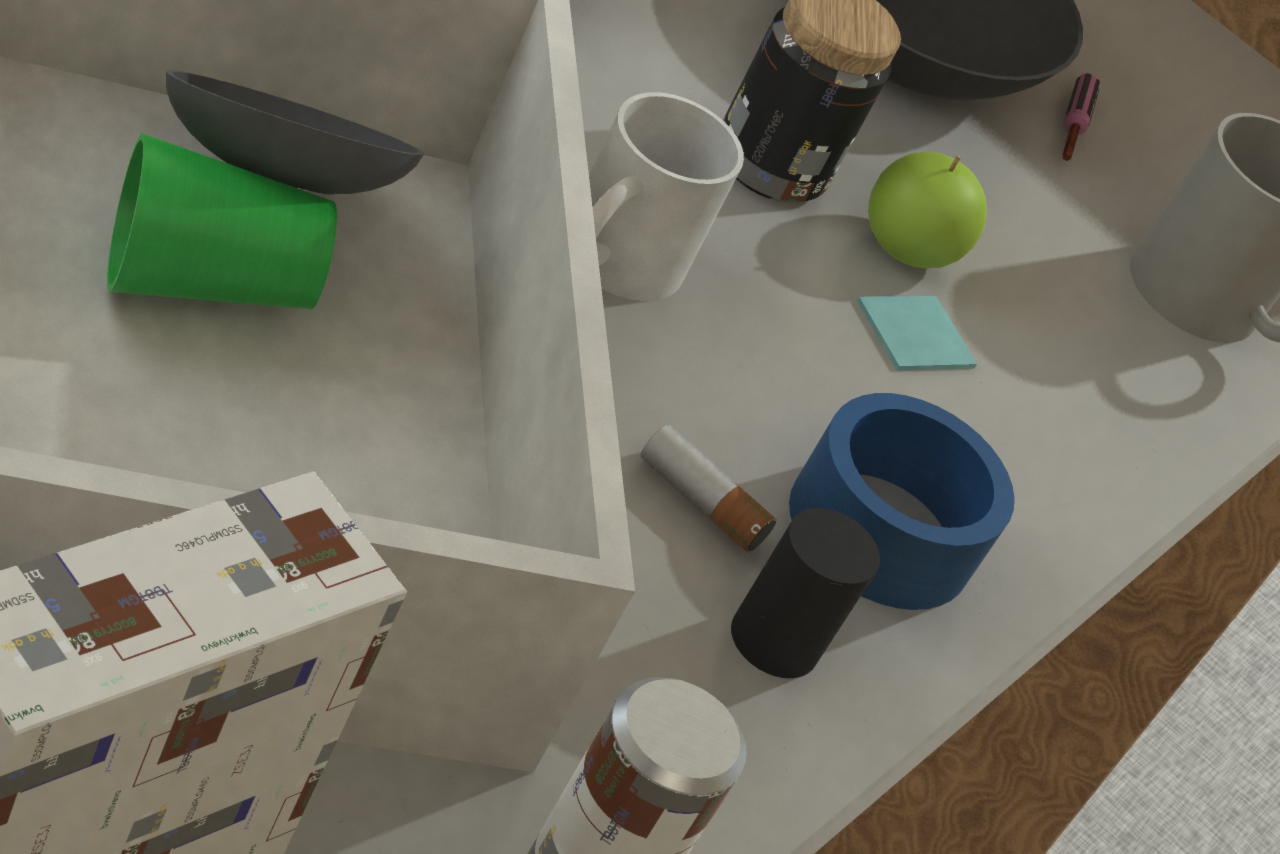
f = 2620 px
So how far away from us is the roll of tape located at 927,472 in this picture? ~1.3 m
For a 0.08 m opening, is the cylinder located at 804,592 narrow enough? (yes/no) yes
